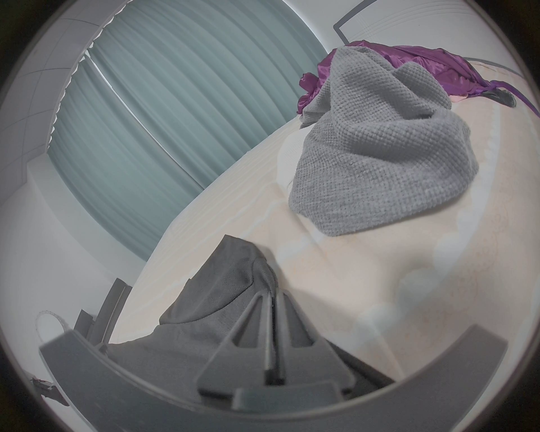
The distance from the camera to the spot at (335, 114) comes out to 88 mm.
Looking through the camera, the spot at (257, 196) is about 249 mm away.
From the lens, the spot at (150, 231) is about 1551 mm away.
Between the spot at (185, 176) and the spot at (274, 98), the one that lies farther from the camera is the spot at (185, 176).
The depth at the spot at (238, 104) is 1016 mm.
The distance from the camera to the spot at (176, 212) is 1445 mm.
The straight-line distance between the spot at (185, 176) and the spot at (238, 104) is 818 mm.
